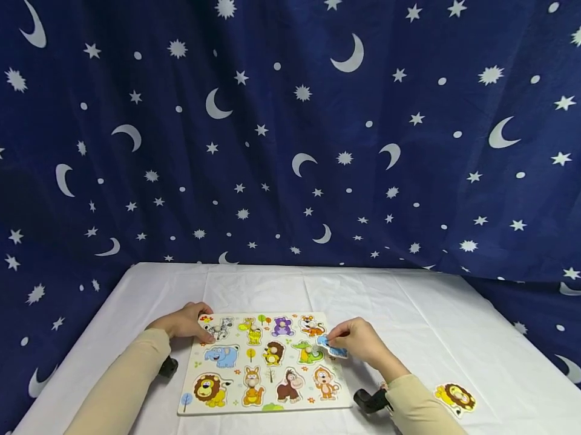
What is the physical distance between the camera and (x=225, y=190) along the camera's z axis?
0.699 meters

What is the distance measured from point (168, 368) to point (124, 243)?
376 mm

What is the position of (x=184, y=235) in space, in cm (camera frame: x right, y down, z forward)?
(-29.4, 5.4, 75.6)

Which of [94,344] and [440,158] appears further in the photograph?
[440,158]

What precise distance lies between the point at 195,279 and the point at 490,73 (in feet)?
2.677

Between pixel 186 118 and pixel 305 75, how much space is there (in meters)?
0.269

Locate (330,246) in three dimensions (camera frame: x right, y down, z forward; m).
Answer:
(0.116, 0.092, 0.816)

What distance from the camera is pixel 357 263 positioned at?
86.4 centimetres

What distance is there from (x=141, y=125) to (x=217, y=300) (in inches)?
19.04

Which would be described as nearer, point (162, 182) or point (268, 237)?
point (162, 182)

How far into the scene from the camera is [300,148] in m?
0.627

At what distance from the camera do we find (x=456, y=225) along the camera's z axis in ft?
2.261

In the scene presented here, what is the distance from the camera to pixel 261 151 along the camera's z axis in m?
0.632

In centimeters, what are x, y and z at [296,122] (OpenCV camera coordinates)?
(1.1, -22.2, 58.6)

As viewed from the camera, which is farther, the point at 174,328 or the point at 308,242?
the point at 308,242

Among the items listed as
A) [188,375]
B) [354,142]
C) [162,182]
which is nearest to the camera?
[188,375]

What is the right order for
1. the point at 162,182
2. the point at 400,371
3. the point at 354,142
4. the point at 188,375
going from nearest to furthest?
1. the point at 400,371
2. the point at 188,375
3. the point at 354,142
4. the point at 162,182

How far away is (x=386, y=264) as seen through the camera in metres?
0.880

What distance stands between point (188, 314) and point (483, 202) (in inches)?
27.26

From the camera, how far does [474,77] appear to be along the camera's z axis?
1.750 ft

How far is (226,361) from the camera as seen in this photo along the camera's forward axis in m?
0.539

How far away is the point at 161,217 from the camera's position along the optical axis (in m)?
0.723

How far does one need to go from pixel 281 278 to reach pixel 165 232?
357mm
